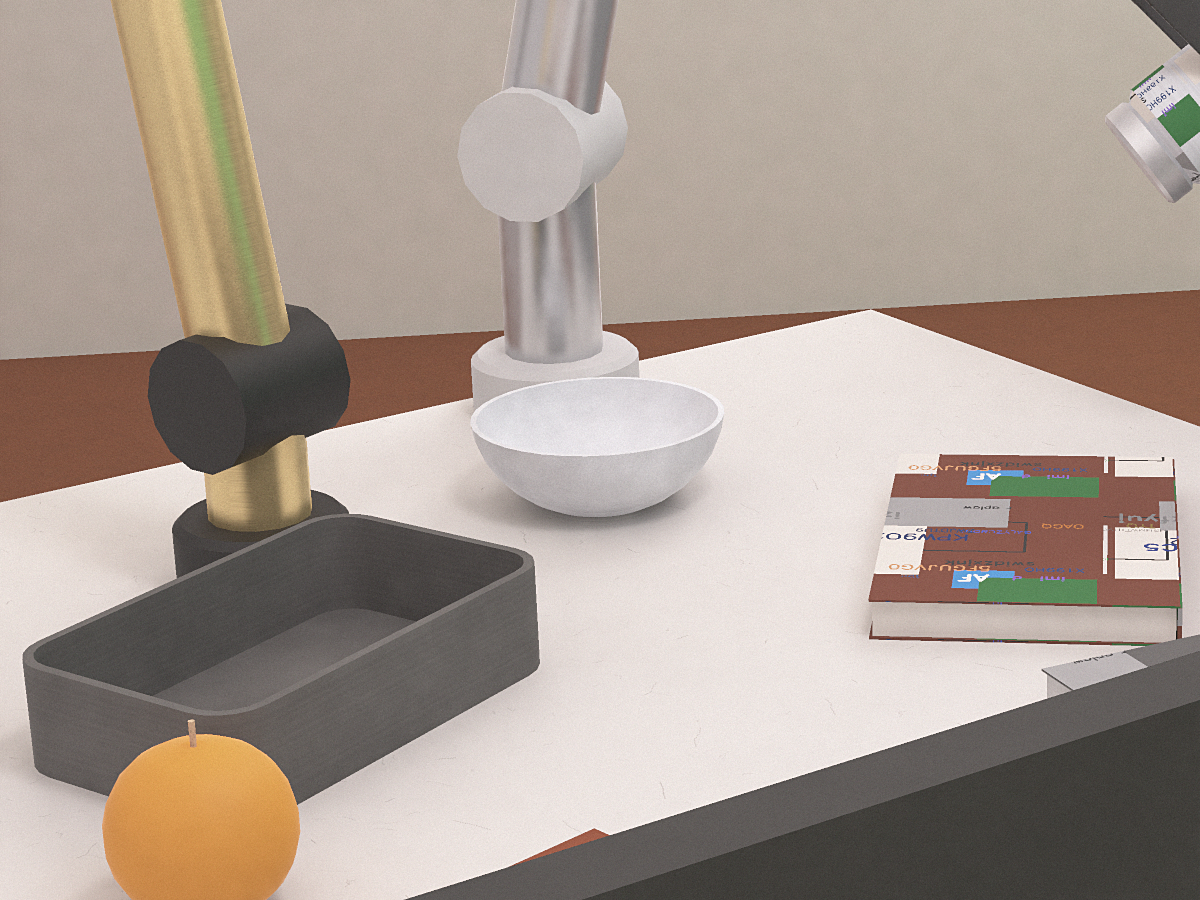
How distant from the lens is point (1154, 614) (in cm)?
129.1

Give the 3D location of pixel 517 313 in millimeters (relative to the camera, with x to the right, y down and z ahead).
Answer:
(-46, -76, 1620)

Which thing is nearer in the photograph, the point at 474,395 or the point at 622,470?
the point at 622,470

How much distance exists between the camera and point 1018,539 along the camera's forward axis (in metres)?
1.373

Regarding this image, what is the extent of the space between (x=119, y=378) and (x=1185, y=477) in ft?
9.529

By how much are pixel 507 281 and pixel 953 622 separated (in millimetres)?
413

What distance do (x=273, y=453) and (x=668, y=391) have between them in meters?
0.257

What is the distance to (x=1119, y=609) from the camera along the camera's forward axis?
1293 millimetres

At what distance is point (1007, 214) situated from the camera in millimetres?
4367

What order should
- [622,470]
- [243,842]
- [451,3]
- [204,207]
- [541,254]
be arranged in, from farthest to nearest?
[451,3]
[541,254]
[622,470]
[204,207]
[243,842]

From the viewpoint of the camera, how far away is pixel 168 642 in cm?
128.5

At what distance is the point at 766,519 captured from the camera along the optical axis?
1.470 m

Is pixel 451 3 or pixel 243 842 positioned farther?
pixel 451 3

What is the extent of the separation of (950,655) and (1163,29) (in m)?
0.403

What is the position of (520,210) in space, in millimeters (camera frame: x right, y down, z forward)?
(-43, -130, 1583)

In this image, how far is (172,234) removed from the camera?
1.353m

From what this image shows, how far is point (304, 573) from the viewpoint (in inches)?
53.23
